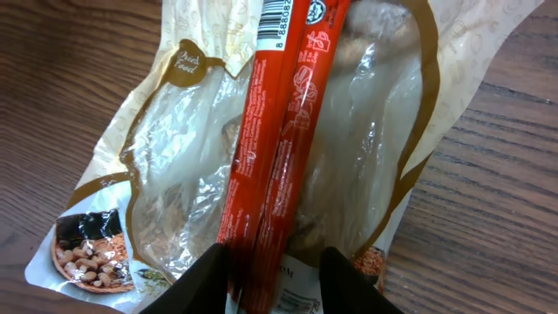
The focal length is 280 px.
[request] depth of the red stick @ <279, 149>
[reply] 8.8 cm
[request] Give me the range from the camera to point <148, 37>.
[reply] 15.0 cm
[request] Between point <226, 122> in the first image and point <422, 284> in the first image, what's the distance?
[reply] 10.1 cm
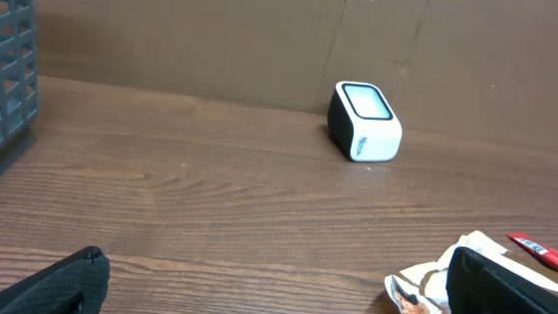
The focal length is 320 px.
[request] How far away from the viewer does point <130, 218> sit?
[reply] 31.9 cm
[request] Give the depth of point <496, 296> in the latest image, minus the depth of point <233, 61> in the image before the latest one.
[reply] -3.9 cm
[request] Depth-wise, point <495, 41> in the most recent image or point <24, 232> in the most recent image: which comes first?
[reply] point <24, 232> in the most recent image
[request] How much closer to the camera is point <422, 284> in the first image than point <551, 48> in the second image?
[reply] 48.5 cm
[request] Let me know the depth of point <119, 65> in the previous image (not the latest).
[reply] 15.6 cm
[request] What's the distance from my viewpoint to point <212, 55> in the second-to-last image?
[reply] 11.9 cm
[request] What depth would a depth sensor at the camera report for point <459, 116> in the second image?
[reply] 66.0 cm
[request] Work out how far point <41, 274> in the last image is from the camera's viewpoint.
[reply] 7.2 cm
